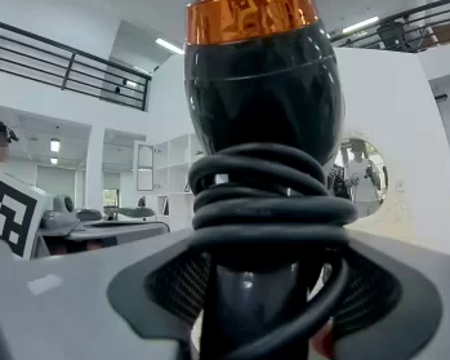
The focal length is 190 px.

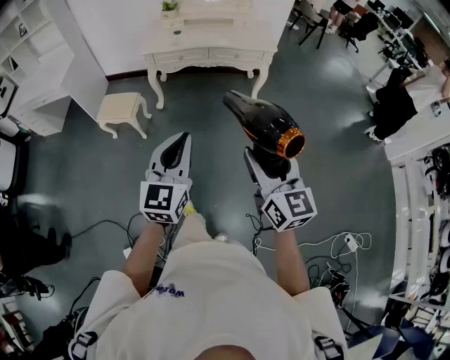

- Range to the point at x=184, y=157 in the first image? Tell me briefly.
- Roughly 2.20 meters from the viewpoint.
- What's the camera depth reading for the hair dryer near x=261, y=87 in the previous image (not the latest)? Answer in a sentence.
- Its depth is about 0.07 meters.
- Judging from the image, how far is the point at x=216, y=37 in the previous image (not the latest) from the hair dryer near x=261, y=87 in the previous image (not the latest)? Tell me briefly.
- About 0.03 meters apart.
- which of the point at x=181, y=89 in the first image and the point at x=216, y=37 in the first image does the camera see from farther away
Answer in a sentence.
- The point at x=181, y=89 in the first image is further.
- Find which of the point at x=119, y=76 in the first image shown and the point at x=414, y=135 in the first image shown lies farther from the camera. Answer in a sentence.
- It's the point at x=119, y=76 in the first image shown.
